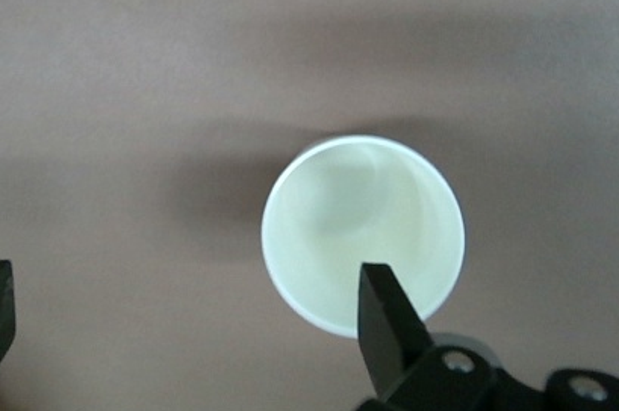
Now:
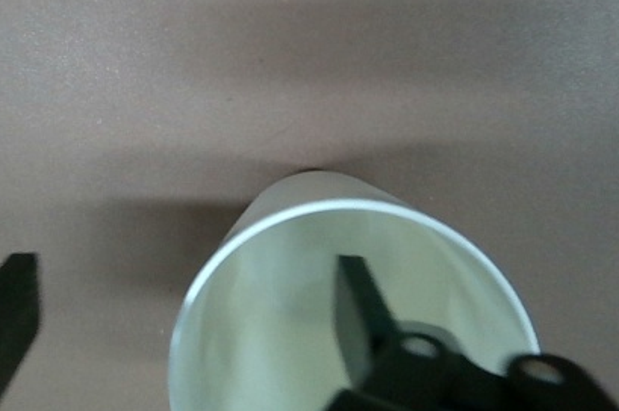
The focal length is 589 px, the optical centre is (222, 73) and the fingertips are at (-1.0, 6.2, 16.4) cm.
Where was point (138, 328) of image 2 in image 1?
[223, 239]
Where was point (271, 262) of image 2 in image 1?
[310, 193]
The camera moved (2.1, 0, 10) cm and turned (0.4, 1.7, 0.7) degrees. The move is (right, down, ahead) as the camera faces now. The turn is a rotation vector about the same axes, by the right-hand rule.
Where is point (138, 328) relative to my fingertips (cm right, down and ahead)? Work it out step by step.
Match in image 1: (223, 239)
Lens distortion: small
Corrected for the turn = (223, 239) rotated by (-0.4, -1.7, -0.7) degrees = (208, 244)
Parallax in y = 244 − 328 = -84 px
Pixels from centre = 244 − 73 = 171 px
Depth = (focal length × move down − pixels from centre × move ahead) / parallax = (589 × 0 − 171 × 10) / (-84) = (0 − 1710) / (-84) = -1710 / (-84) = 20.4 cm
Right of the camera = (x − centre x) × depth / focal length = (138 − 222) × 20.4 / 589 = -2.9 cm
Down from the camera = (y − centre y) × depth / focal length = (328 − 73) × 20.4 / 589 = 8.8 cm
From the fingertips = (right, down, depth) − fingertips = (-2.9, 8.8, 20.4) − (-1.0, 6.2, 16.4) = (-1.9, 2.6, 4.0) cm
If I closed now, would that point be between the fingertips? no
